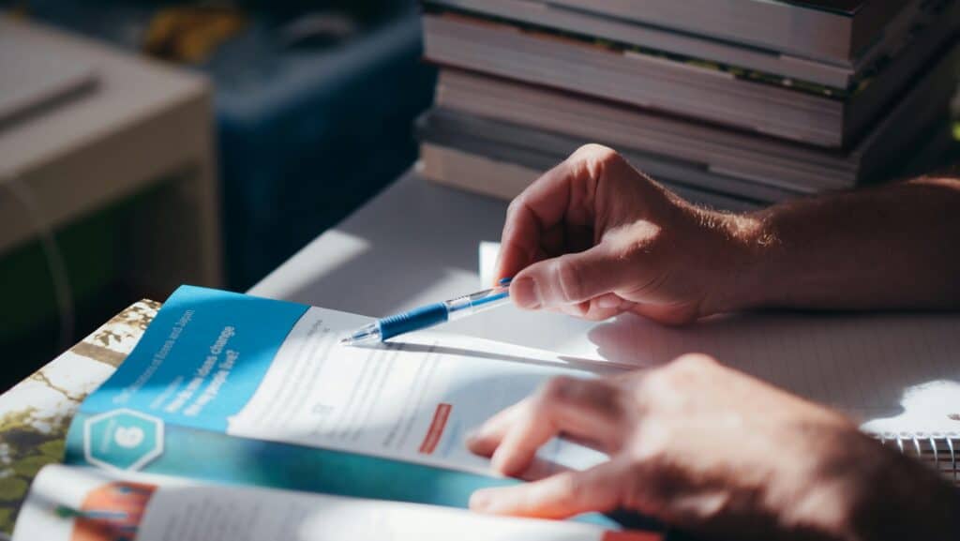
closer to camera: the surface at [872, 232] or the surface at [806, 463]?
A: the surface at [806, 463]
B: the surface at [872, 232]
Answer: A
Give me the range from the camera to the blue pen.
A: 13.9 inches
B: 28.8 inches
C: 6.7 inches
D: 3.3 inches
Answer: B
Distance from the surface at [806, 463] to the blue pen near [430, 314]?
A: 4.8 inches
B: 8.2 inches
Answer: B
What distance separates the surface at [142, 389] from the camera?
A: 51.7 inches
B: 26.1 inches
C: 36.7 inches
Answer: B
